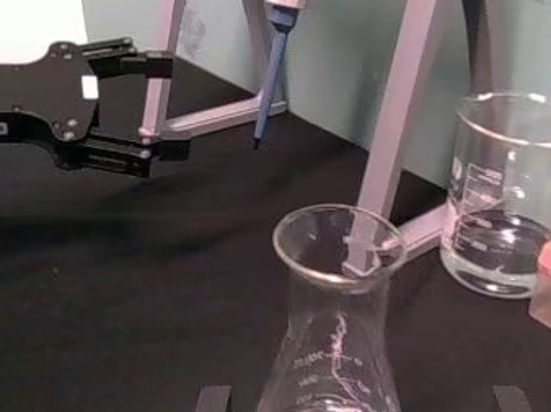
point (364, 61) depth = 0.599m
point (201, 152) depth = 0.615m
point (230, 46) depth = 0.774m
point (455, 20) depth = 0.492m
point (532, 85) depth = 0.461m
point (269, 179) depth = 0.567m
